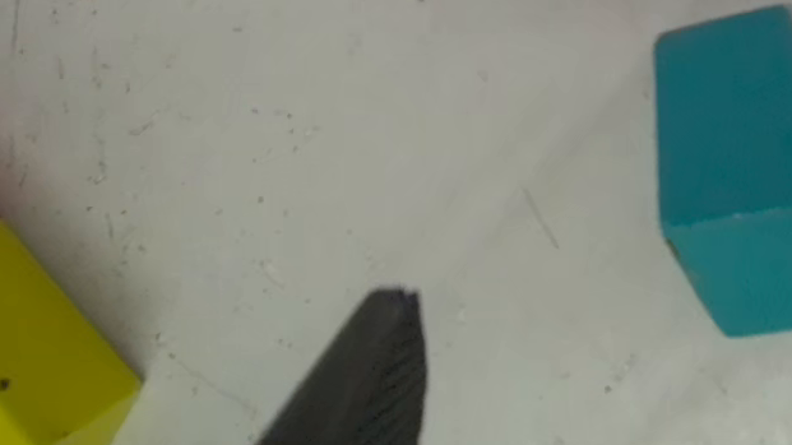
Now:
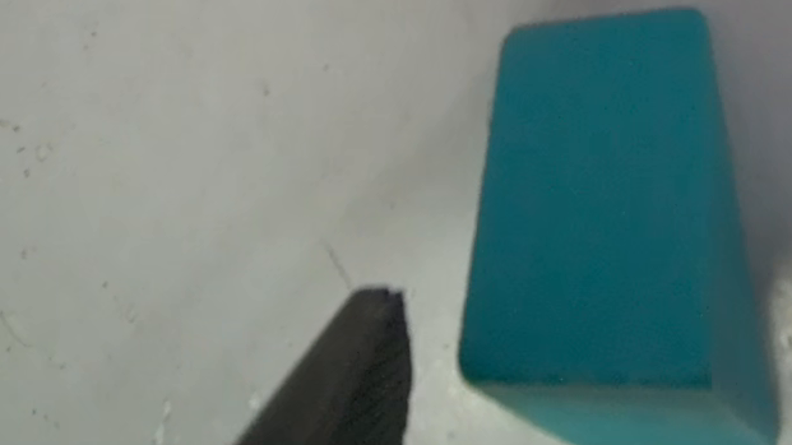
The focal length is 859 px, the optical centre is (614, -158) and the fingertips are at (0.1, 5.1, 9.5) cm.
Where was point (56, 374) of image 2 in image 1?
[302, 308]
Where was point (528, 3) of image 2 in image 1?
[675, 9]
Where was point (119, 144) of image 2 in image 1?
[370, 123]
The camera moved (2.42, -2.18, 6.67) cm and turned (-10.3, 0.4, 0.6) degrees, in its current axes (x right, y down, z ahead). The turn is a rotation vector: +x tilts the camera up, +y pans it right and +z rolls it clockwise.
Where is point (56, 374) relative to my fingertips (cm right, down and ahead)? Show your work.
Same point in image 1: (302, 308)
Lens distortion: small
Corrected for the turn = (302, 308) rotated by (10.3, -0.4, -0.6) degrees = (323, 128)
Disparity in x = 323 − 56 = 267 px
Pixels from centre = 323 − 614 = -291 px
Depth = (focal length × move right − pixels from centre × move ahead) ÷ disparity = (859 × 2.42 − (-291) × 6.67) ÷ 267 = (2078.78 − (-1940.97)) ÷ 267 = 4019.75 ÷ 267 = 15.1 cm
Right of the camera ≈ -9.8 cm
Down from the camera ≈ 8.8 cm
Offset = (right, down, depth) − fingertips = (-9.8, 8.8, 15.1) − (0.1, 5.1, 9.5) = (-9.9, 3.7, 5.6) cm
Is that point where the fingertips would close? no
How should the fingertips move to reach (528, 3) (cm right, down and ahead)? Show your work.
Same point in image 1: (675, 9)
Lens distortion: small
Corrected for the turn = (675, 9) rotated by (10.3, -0.4, -0.6) degrees = (669, -148)
Disparity in y = -148 − 3 = -151 px
Pixels from centre = -148 − (-158) = 10 px
Depth = (focal length × move down − pixels from centre × move ahead) ÷ disparity = (859 × (-2.18) − 10 × 6.67) ÷ (-151) = (-1872.62 − 66.7) ÷ (-151) = -1939.32 ÷ (-151) = 12.8 cm
Right of the camera ≈ -1.3 cm
Down from the camera ≈ 2.2 cm
Offset = (right, down, depth) − fingertips = (-1.3, 2.2, 12.8) − (0.1, 5.1, 9.5) = (-1.4, -2.9, 3.3) cm
Is that point where the fingertips would close? no
